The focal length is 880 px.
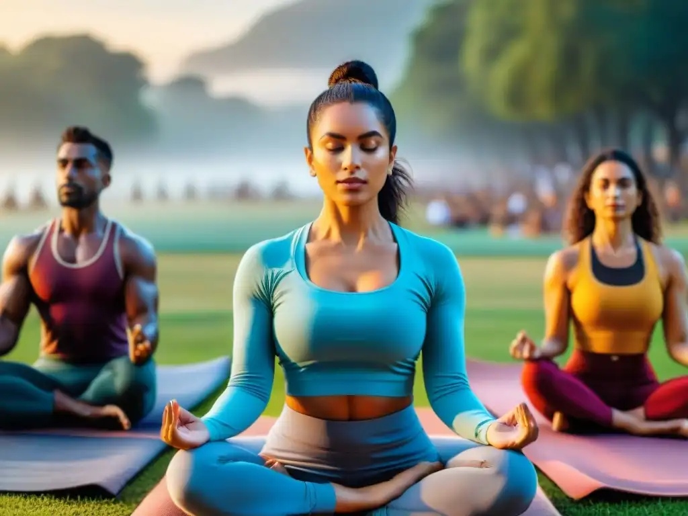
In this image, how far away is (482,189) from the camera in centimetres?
1237

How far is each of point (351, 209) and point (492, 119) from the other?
35.4 feet

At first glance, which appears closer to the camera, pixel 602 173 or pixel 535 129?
pixel 602 173

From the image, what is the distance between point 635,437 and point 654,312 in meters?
0.49

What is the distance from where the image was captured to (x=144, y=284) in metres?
3.68

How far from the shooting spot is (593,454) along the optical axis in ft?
10.4

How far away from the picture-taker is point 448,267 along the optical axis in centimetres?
241

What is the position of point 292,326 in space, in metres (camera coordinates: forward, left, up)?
(2.28, 0.13, -0.18)

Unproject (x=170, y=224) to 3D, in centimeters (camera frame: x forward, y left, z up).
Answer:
(1193, 235, 45)

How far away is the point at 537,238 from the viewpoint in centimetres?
1157

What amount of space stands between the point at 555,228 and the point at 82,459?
935cm

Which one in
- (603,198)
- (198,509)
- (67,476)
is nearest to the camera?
(198,509)

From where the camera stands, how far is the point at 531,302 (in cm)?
726

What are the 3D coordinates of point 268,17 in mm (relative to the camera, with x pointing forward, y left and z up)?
(11398, 980, 3124)

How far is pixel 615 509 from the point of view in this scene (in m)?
2.72

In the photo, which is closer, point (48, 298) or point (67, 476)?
point (67, 476)

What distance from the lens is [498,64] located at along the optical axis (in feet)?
42.0

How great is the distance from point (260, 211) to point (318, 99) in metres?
9.91

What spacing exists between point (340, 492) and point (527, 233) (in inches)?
391

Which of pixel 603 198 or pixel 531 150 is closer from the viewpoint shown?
pixel 603 198

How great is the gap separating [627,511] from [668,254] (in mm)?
1218

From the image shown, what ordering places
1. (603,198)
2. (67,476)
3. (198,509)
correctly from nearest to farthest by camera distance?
(198,509)
(67,476)
(603,198)

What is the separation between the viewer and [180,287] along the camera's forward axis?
8.52m
